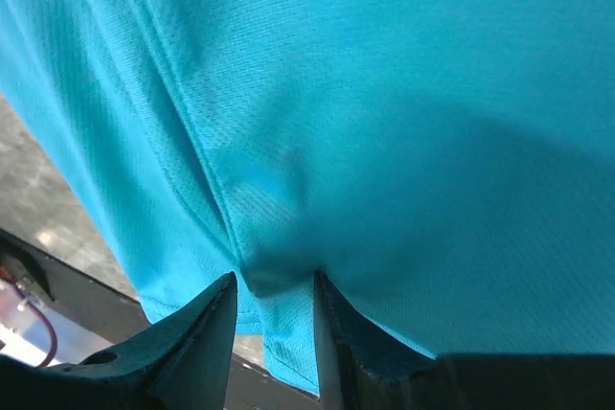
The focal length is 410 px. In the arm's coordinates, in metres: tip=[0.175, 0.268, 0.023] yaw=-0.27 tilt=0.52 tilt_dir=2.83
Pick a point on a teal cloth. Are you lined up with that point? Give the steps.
Teal cloth: pixel (402, 139)
Spot straight below the gripper: (280, 274)
Gap right in the picture: about 0.029 m
Gap up in the picture: about 0.062 m
Picture right, in the arm's axes = (cos(yaw), sin(yaw)) = (cos(-0.27), sin(-0.27)) = (0.964, -0.267)
Picture up, in the arm's axes = (-sin(yaw), cos(yaw)) = (0.267, 0.964)
Move = gap right * picture right + gap up * picture up = 0.029 * (0.964, -0.267) + 0.062 * (0.267, 0.964) = (0.045, 0.052) m
New position = tip + move = (0.175, 0.268) + (0.045, 0.052) = (0.220, 0.320) m
Length of the move = sqrt(0.045^2 + 0.052^2) = 0.069 m
Lined up (within 0.02 m)? 0.069 >= 0.02, so no
